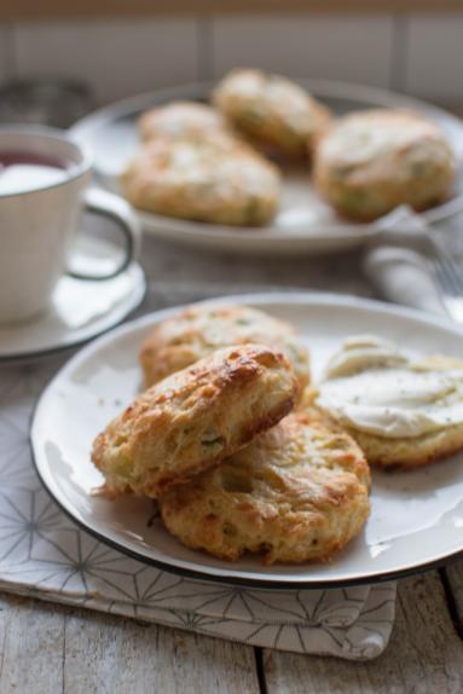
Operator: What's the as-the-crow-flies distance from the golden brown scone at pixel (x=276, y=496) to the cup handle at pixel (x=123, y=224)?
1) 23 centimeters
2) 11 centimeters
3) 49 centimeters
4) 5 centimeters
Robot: 1
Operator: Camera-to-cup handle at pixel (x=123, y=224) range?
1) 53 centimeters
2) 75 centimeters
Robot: 2
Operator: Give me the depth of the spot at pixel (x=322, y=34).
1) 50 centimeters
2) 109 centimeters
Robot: 2
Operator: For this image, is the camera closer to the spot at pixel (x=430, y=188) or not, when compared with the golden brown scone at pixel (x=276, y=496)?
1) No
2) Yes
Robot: 1
